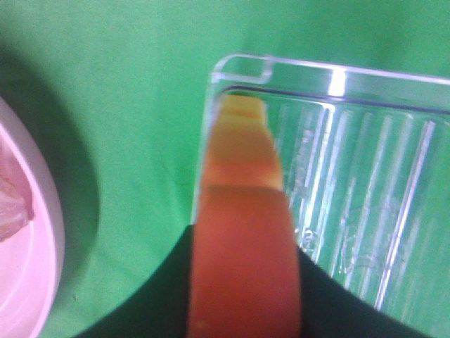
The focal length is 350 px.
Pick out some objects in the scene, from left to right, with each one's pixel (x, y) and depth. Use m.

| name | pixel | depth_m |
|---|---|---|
| pale pink food piece | [13, 213] | 0.187 |
| pink bowl | [31, 260] | 0.198 |
| clear plastic tray | [365, 153] | 0.198 |

